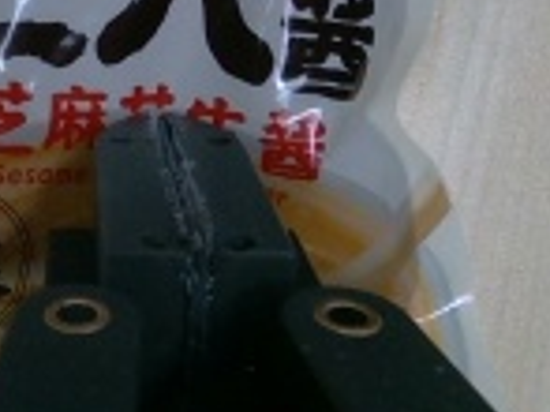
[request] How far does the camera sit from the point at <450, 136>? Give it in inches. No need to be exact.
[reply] 5in
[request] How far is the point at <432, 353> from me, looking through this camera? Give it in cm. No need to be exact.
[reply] 7cm
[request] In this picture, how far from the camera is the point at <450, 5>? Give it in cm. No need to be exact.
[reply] 14cm
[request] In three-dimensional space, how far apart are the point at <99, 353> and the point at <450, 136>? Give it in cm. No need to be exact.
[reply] 8cm
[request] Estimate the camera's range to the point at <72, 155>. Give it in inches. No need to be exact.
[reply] 4in
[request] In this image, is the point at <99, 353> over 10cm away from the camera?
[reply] No
